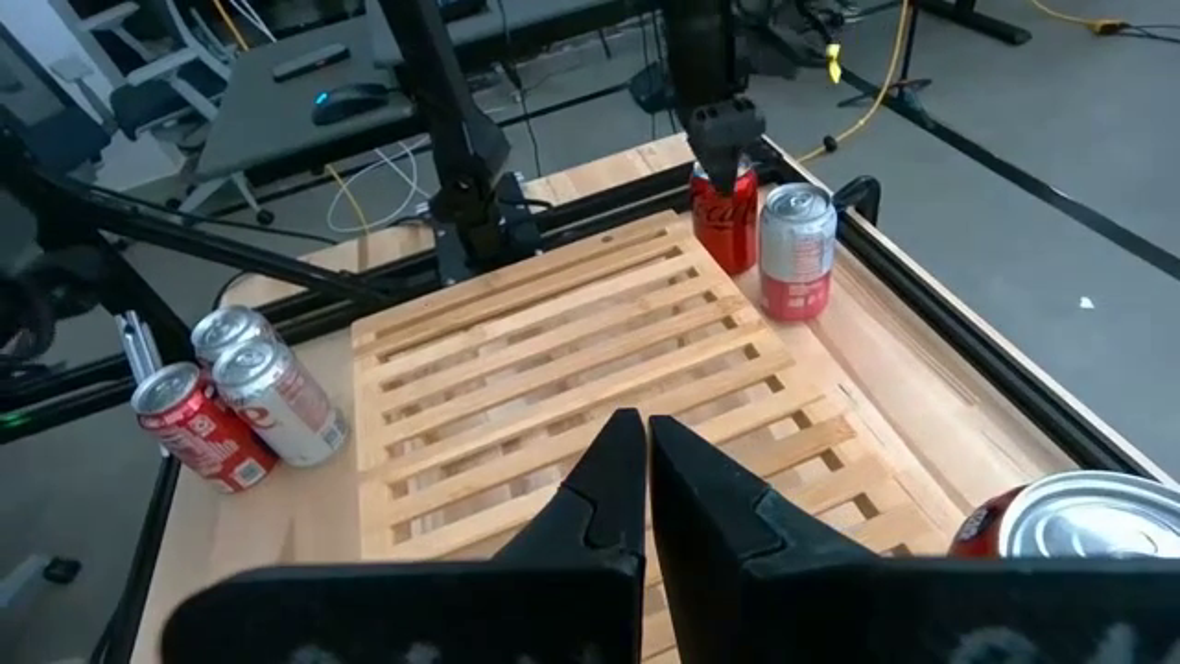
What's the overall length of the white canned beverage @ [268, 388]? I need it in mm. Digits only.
126
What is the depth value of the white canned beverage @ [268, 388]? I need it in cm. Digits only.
49.6
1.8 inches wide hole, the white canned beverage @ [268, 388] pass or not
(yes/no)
No.
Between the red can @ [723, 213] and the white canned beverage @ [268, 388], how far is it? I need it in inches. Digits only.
17.0
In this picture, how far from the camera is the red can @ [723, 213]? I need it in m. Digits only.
0.568
